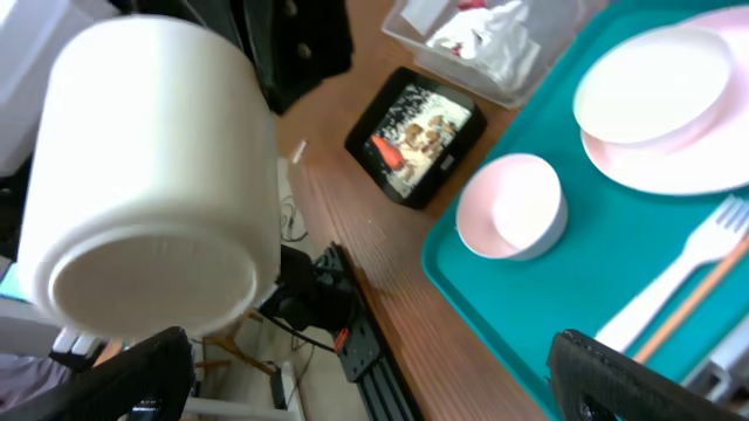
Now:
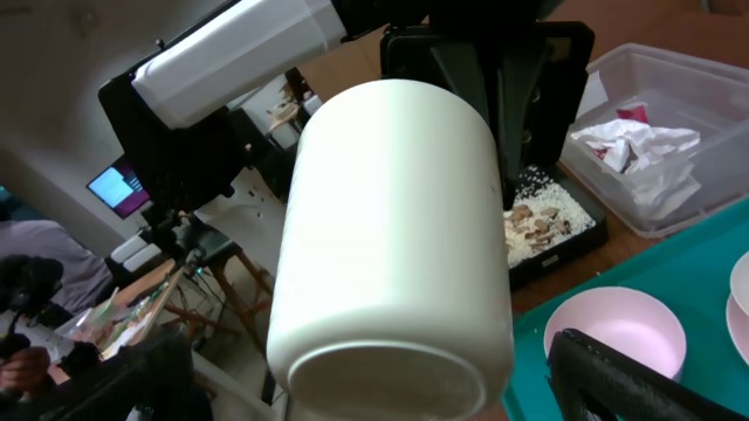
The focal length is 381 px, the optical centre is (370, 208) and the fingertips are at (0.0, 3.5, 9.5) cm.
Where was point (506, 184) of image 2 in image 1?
[266, 90]
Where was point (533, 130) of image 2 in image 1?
[308, 43]
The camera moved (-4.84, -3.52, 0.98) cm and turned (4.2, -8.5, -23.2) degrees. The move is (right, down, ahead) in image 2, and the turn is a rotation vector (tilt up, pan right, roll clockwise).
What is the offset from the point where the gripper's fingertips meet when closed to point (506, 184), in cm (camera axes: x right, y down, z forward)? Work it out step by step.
Match in image 1: (266, 90)
Lens distortion: small
With the camera's turn undone = (266, 90) rotated by (-4.2, 8.5, 23.2) degrees = (372, 102)
Disparity in x = 372 - 506 = -134 px
Pixels from centre = 372 - 370 = 2 px
Depth = (focal length · move right - pixels from centre · move ahead) / disparity = (381 · (-4.84) - 2 · 0.98) / (-134) = (-1844.04 - 1.96) / (-134) = -1846 / (-134) = 13.8 cm
Right of the camera = (x - centre x) · depth / focal length = (506 - 370) · 13.8 / 381 = 4.9 cm
Down from the camera = (y - centre y) · depth / focal length = (184 - 208) · 13.8 / 381 = -0.9 cm
From the fingertips = (right, down, depth) - fingertips = (4.9, -0.9, 13.8) - (0.0, 3.5, 9.5) = (4.9, -4.4, 4.3) cm
Would closing now pinch that exact spot? no
